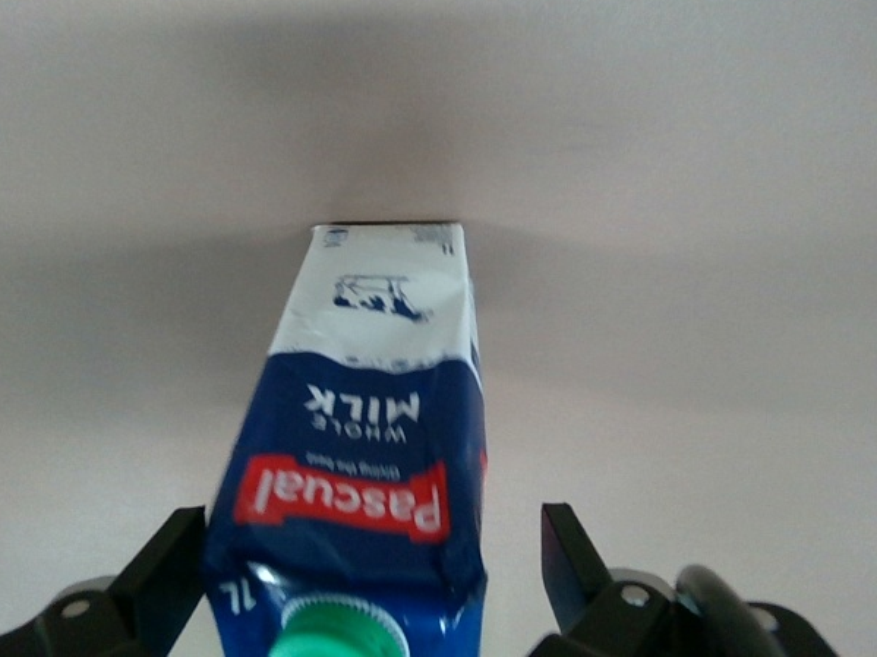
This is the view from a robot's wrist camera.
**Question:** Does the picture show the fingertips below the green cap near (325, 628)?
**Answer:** no

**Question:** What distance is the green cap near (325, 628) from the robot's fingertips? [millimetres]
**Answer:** 41

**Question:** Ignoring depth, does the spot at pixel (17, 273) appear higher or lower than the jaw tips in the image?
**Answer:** higher

